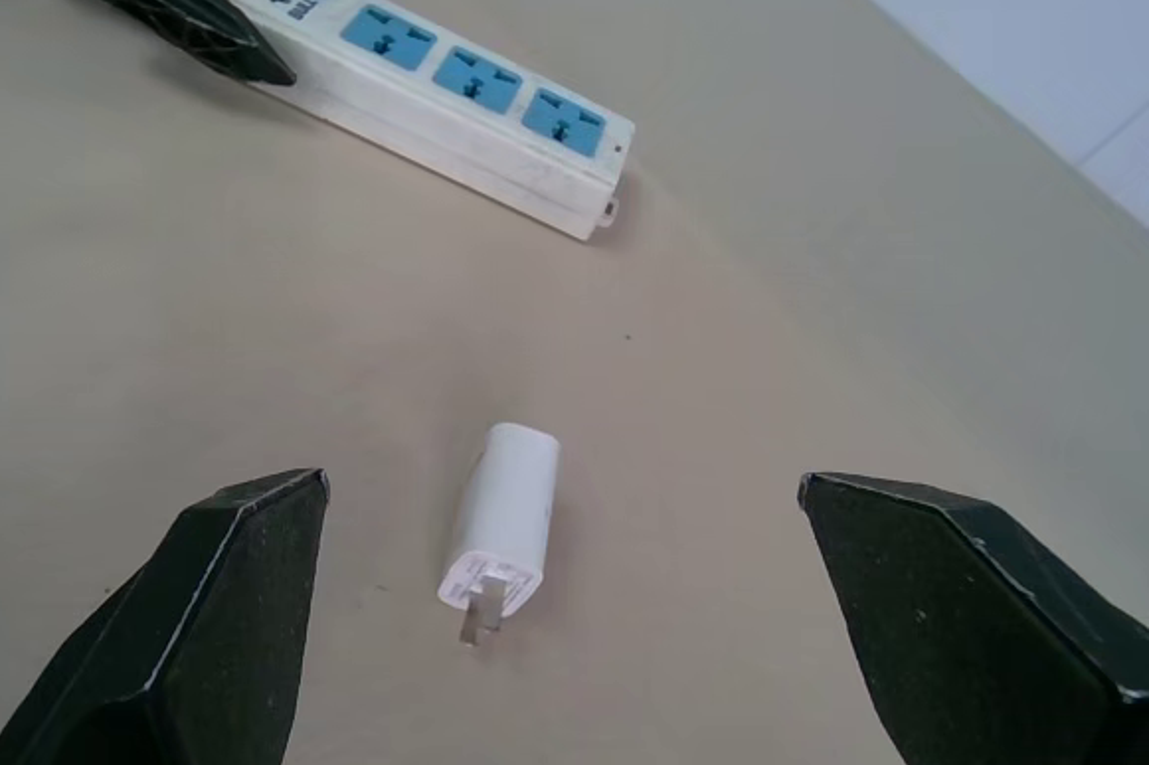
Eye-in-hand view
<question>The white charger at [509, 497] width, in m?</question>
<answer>approx. 0.027 m</answer>
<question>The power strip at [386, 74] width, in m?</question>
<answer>approx. 0.060 m</answer>
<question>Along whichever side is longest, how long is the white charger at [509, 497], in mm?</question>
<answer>approx. 66 mm</answer>
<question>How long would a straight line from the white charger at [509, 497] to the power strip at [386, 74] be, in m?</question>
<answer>approx. 0.195 m</answer>
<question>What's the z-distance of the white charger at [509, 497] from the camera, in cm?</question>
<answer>approx. 22.5 cm</answer>
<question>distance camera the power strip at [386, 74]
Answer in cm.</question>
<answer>approx. 32.0 cm</answer>
